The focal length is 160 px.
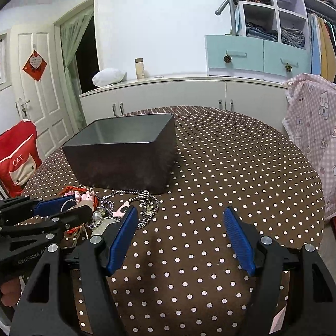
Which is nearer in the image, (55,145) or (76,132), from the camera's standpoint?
(55,145)

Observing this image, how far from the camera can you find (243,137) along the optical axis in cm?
27.8

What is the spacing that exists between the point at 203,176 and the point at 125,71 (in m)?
1.576

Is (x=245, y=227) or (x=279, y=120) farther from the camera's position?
(x=279, y=120)

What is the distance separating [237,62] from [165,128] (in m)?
0.951

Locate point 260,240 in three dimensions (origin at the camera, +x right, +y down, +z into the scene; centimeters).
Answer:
(4.8, 3.8, 6.8)

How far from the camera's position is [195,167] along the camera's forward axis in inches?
8.68

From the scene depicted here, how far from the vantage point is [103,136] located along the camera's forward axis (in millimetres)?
181

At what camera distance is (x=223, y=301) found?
8.4 cm

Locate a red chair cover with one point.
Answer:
[15, 163]

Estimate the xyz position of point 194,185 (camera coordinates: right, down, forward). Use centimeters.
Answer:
(3.2, 2.1, 19.2)

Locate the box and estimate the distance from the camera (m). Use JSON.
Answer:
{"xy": [123, 157], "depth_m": 0.166}

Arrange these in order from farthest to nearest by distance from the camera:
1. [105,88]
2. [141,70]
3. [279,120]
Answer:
[141,70] > [105,88] > [279,120]

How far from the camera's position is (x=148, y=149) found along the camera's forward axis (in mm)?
153

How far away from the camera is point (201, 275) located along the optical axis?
106mm

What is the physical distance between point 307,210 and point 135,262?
0.630 feet

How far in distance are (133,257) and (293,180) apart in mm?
215

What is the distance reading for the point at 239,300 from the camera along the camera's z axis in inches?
3.17

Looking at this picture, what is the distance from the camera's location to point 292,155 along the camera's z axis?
0.209m
